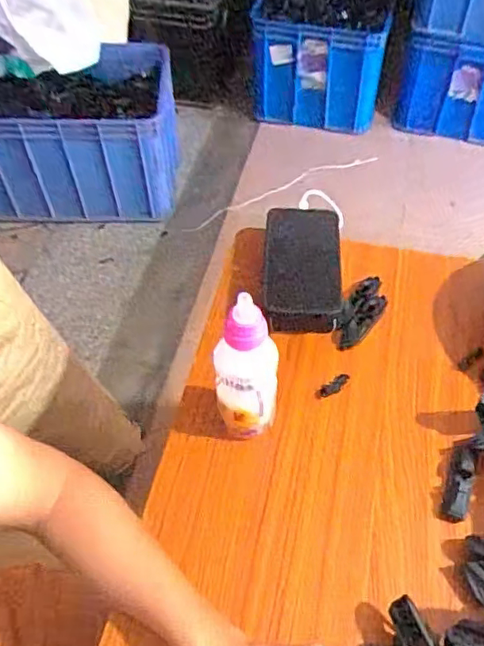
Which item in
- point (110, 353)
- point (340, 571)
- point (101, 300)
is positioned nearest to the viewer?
point (340, 571)

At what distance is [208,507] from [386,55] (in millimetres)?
2024

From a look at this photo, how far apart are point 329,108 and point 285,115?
0.747ft

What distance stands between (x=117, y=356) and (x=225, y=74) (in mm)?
1411

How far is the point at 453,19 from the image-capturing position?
75.32 inches

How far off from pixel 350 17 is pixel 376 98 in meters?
0.340

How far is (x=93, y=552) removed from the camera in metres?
0.395

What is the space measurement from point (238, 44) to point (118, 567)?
2161 mm

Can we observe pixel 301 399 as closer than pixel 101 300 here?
Yes

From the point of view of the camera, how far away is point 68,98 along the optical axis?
1629 millimetres

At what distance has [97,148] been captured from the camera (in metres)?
1.653

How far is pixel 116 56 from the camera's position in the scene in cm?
182.8

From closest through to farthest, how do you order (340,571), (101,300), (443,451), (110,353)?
(340,571), (443,451), (110,353), (101,300)

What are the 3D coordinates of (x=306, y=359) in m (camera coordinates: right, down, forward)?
(0.066, 0.038, 0.566)

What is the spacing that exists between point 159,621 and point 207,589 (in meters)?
0.055

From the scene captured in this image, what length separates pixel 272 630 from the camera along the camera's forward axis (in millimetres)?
399

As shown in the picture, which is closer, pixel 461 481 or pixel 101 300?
pixel 461 481

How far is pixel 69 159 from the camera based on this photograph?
5.557ft

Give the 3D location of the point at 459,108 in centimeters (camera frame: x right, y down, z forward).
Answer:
(80.2, -77.6, 214.2)

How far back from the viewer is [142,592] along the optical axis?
385 mm

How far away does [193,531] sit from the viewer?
45.8cm

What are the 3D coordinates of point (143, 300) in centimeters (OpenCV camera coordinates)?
(-26.8, -5.4, 159.2)

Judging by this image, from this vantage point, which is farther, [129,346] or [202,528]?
[129,346]
